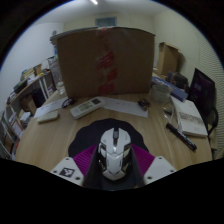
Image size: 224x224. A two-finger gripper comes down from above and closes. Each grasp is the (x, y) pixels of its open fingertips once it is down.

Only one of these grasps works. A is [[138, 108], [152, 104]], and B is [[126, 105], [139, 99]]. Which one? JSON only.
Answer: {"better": "A", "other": "misses"}

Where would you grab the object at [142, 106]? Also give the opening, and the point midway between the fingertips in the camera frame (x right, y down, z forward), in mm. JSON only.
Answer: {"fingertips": [[136, 106], [151, 103]], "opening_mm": 76, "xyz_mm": [128, -28, 334]}

